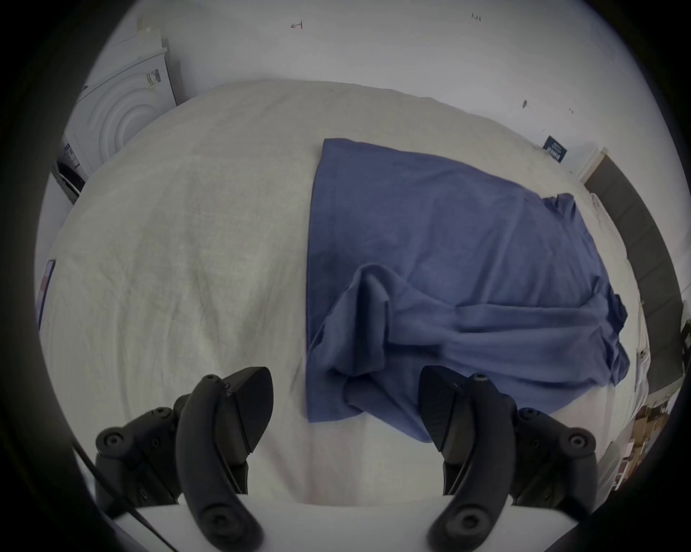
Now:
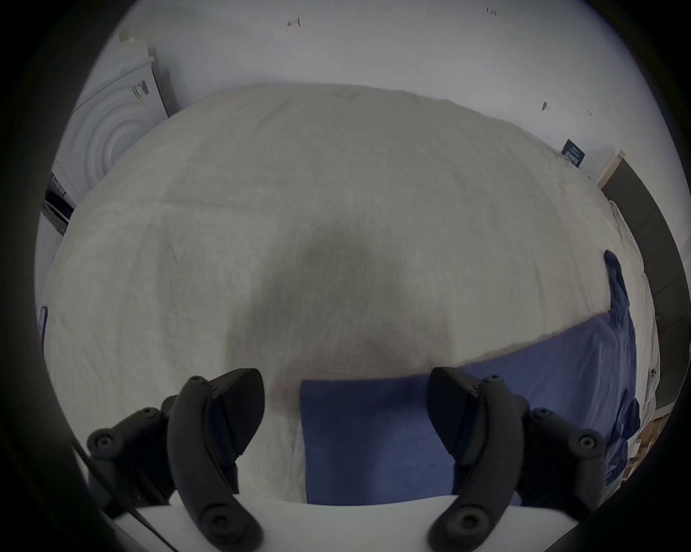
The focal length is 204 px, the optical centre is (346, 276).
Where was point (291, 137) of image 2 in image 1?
[291, 119]
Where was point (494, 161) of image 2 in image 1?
[457, 140]
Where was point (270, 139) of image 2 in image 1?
[275, 119]
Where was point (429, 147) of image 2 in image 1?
[398, 127]
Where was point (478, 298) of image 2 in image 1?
[420, 209]
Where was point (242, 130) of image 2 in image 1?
[252, 114]
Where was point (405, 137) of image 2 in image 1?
[379, 121]
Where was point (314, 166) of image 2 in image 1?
[307, 136]
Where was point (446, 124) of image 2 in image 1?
[420, 114]
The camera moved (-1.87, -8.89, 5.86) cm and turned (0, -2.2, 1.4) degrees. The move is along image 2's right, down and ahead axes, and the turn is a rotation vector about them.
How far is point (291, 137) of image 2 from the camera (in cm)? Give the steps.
In image 1: (291, 119)
Lens distortion: too large to triangulate
Depth by eye ≈ 22.7 cm
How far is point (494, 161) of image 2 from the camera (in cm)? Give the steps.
In image 1: (457, 140)
Lens distortion: too large to triangulate
Depth by eye ≈ 25.0 cm
